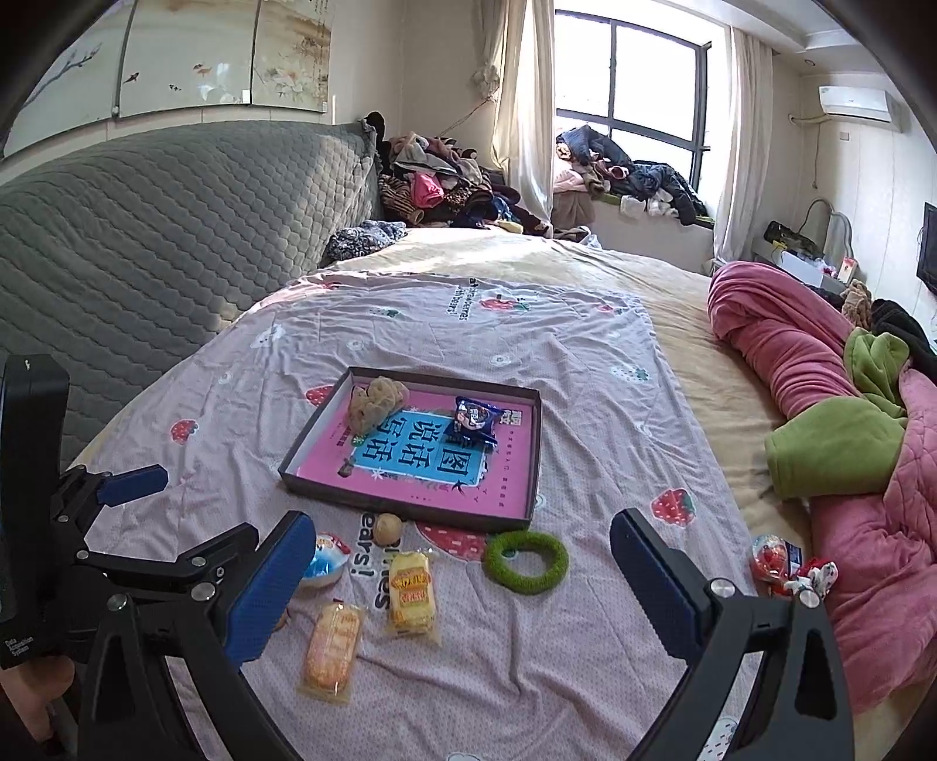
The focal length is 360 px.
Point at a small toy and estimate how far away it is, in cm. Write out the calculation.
Location: (369, 408)
Opposite edges: (347, 421), (399, 381)
Apparent span = √((399 − 347)² + (421 − 381)²) = 66 px
Physical span ≈ 9.3 cm
Depth = focal length × physical span / apparent span = 360 × 9.3 / 66 = 50.7 cm
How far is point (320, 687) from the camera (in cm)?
20.7
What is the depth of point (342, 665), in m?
0.225
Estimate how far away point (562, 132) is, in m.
2.227
